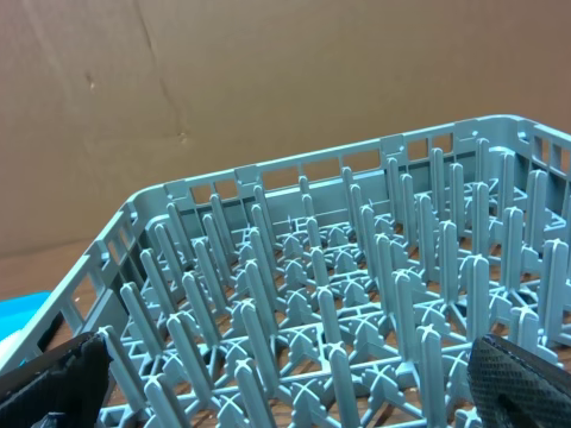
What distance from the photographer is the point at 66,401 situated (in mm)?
79

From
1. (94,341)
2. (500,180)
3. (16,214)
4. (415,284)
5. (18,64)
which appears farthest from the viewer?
(16,214)

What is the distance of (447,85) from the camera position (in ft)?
1.830

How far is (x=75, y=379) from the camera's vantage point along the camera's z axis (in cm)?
8.1

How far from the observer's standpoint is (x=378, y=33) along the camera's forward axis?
52.7cm

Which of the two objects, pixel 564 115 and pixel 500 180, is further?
pixel 564 115

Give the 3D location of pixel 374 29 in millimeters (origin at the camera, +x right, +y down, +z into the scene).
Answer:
(121, -253, 523)

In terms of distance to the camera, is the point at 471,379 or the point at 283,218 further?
the point at 283,218

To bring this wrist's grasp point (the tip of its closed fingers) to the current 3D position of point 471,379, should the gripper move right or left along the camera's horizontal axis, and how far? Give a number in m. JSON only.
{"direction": "right", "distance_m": 0.046}

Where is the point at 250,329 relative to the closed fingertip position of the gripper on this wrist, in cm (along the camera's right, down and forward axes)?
(-2.5, 4.6, 17.4)

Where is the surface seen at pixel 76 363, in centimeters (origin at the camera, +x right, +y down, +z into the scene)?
(-4.4, 3.2, 8.2)

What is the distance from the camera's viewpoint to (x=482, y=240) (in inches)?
15.00

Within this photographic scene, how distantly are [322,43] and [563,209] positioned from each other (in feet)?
1.172

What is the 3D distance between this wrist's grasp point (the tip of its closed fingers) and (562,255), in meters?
0.240

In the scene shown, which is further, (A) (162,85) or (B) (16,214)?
(B) (16,214)

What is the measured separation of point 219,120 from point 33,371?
1.751ft

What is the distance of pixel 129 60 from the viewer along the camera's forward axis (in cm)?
53.4

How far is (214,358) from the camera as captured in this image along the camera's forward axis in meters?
0.328

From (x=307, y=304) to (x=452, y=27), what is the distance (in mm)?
435

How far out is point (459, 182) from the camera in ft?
1.430

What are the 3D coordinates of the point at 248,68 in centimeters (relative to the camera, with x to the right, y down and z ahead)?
(-5.3, -20.6, 54.3)

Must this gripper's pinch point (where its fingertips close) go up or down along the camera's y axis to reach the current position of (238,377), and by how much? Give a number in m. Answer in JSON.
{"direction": "down", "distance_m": 0.061}

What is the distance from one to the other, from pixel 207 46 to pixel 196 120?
0.343ft

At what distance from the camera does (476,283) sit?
254mm

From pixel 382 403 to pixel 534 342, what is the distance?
105 millimetres

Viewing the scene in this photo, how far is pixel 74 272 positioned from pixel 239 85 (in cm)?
34.3

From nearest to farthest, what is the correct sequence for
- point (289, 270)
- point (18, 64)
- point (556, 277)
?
1. point (556, 277)
2. point (289, 270)
3. point (18, 64)
